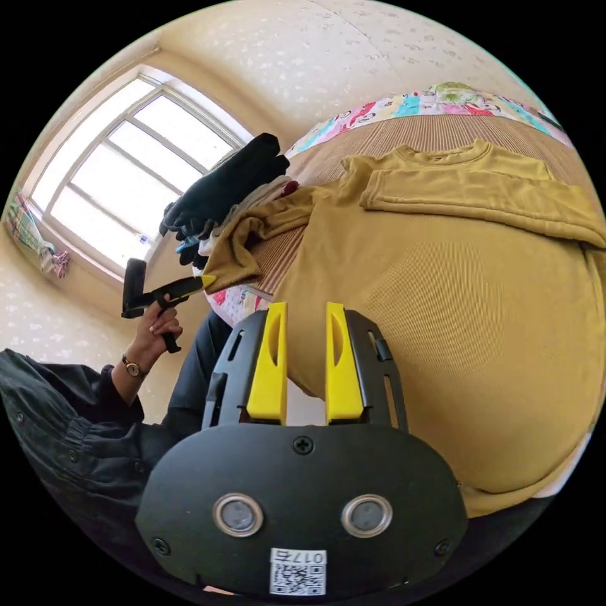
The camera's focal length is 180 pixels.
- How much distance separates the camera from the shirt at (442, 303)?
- about 11.3 cm
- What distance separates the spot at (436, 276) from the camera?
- about 12.4 cm
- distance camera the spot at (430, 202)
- about 14.5 cm
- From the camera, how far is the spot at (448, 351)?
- about 9.7 cm
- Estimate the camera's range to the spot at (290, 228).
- about 31.5 cm
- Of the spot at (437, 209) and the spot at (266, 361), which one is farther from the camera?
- the spot at (437, 209)
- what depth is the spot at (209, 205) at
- about 35.6 cm
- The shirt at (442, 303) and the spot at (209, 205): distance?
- about 48.3 cm
